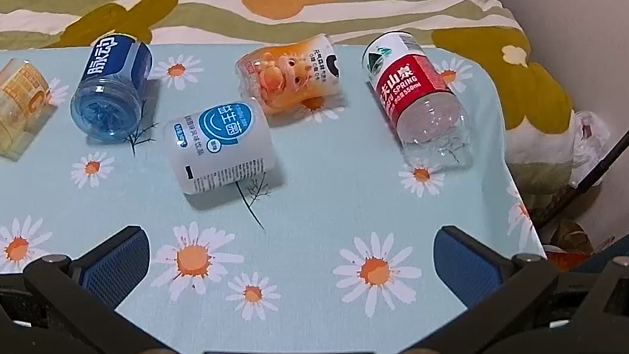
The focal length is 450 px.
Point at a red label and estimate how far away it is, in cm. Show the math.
Position in the image: (409, 76)
Edge pixels: (381, 102), (435, 68)
Span in the image = sqrt((435 - 381)^2 + (102 - 68)^2) = 64 px
Physical span: about 5.6 cm
Distance = focal length * physical span / span in the image = 450 * 5.6 / 64 = 39.4 cm
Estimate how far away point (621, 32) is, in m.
0.64
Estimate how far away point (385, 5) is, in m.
0.84
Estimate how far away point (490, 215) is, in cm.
32.4
